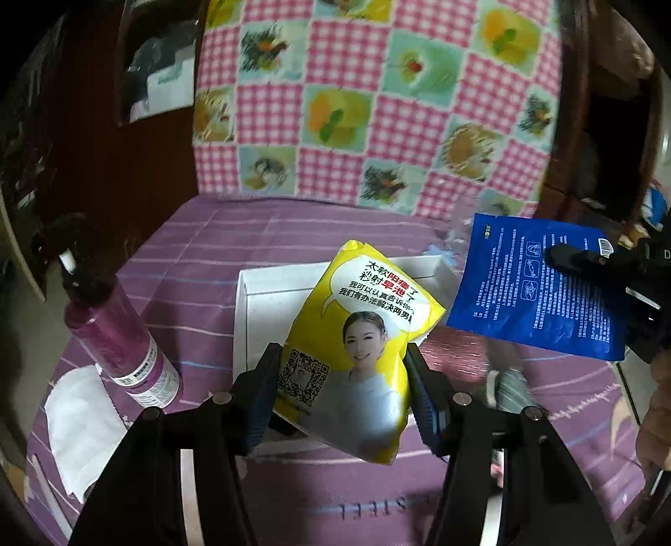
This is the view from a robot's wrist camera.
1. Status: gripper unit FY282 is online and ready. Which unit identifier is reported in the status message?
FY282
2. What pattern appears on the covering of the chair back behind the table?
It bears a patchwork of pink and white gingham squares alternating with squares of printed pictures.
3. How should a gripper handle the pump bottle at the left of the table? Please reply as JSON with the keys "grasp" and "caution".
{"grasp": "Hold the bottle around its body and keep it upright.", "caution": "Avoid pressing the pump head, as this could dispense the contents."}
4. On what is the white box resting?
The white box is resting on a purple cloth that covers the table.
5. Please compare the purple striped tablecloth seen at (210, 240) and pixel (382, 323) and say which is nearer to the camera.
Pixel (382, 323) is closer to the camera.
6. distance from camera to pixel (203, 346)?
It's about 9.6 in away.
